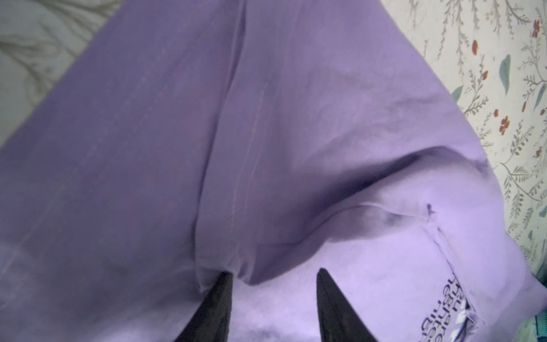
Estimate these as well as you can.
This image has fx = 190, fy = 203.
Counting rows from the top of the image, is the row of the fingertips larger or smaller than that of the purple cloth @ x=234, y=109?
Larger.
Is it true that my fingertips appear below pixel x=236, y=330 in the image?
No.
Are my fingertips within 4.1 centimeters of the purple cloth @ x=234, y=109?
No.
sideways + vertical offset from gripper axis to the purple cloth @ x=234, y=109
Left 1.6 centimeters and up 7.3 centimeters.
